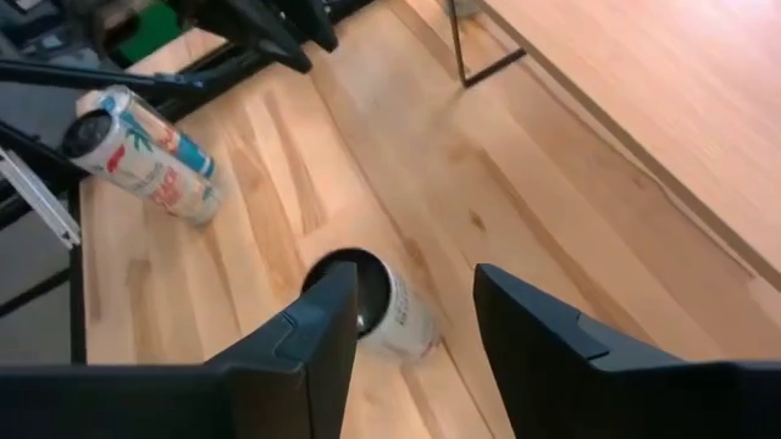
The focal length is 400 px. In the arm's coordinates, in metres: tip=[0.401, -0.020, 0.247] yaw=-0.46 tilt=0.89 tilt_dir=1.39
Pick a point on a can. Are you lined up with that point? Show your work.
Can: at (106, 148)
Where the gripper would land if lowered straight down: (504, 379)
Error right in the picture: about -0.304 m
Error up in the picture: about 0.184 m
Picture right, in the arm's axes = (cos(yaw), sin(yaw)) = (cos(-0.46), sin(-0.46)) = (0.896, -0.444)
Picture up, in the arm's axes = (-sin(yaw), cos(yaw)) = (0.444, 0.896)
Move = error right * picture right + error up * picture up = -0.304 * (0.896, -0.444) + 0.184 * (0.444, 0.896) = (-0.191, 0.300) m
Goal = tip + move = (0.401, -0.020) + (-0.191, 0.300) = (0.210, 0.280) m
Distance to move = sqrt((-0.191)^2 + 0.300^2) = 0.356 m
Lined up (within 0.02 m)? 0.356 >= 0.02, so no
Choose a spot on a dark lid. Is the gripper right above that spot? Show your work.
Dark lid: at (88, 129)
Where the gripper would land if lowered straight down: (504, 379)
Error right in the picture: about -0.325 m
Error up in the picture: about 0.204 m
Picture right, in the arm's axes = (cos(yaw), sin(yaw)) = (cos(-0.46), sin(-0.46)) = (0.896, -0.444)
Picture up, in the arm's axes = (-sin(yaw), cos(yaw)) = (0.444, 0.896)
Move = error right * picture right + error up * picture up = -0.325 * (0.896, -0.444) + 0.204 * (0.444, 0.896) = (-0.201, 0.327) m
Goal = tip + move = (0.401, -0.020) + (-0.201, 0.327) = (0.200, 0.307) m
Distance to move = sqrt((-0.201)^2 + 0.327^2) = 0.384 m
Lined up (within 0.02 m)? 0.384 >= 0.02, so no
